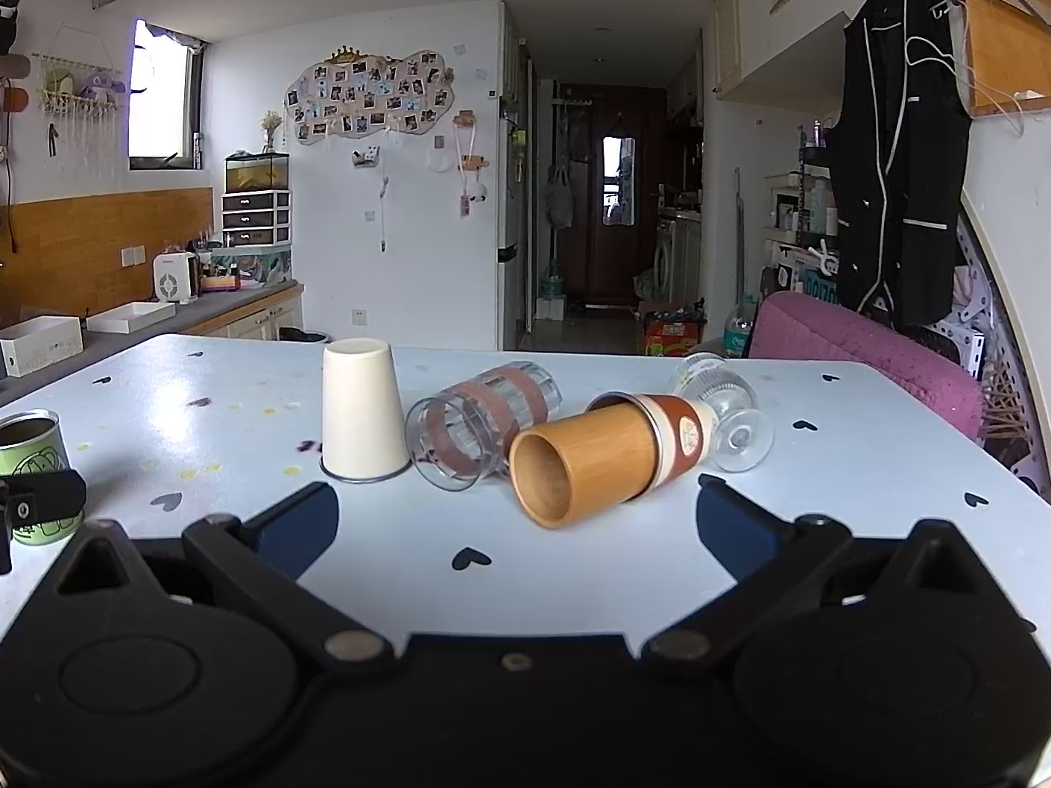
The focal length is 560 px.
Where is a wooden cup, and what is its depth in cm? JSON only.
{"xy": [578, 465], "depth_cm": 33.9}
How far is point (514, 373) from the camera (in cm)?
47.2
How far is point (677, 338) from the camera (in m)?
2.715
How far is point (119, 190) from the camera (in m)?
1.989
